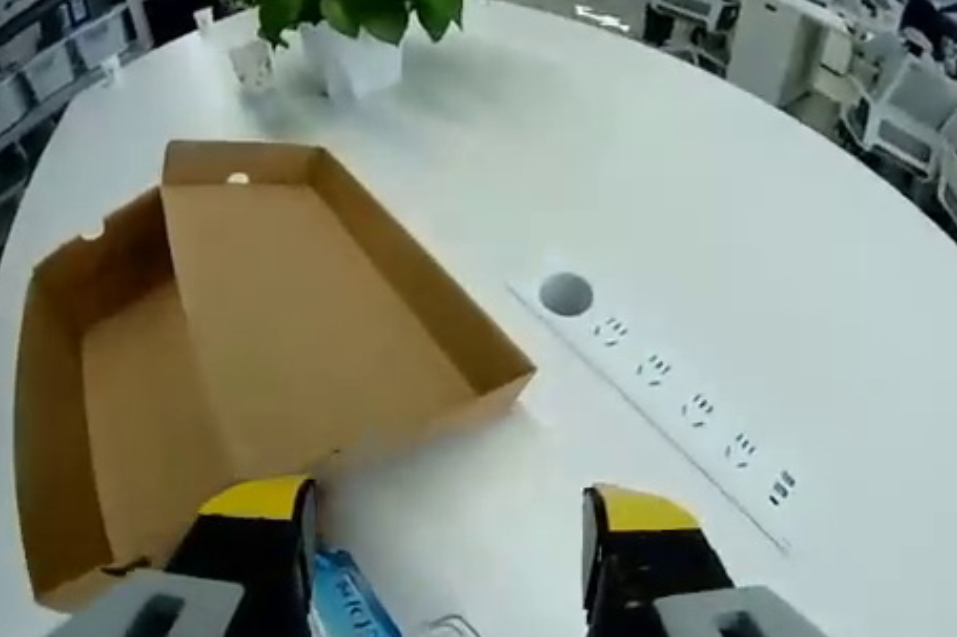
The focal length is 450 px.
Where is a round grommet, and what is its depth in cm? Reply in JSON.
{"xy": [566, 295], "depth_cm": 32.7}
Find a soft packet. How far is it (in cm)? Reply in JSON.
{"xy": [362, 621], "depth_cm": 15.6}
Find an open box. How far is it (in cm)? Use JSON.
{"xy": [125, 413], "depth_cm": 26.6}
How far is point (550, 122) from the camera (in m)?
0.504
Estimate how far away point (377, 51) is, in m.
0.546
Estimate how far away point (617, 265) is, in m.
0.344
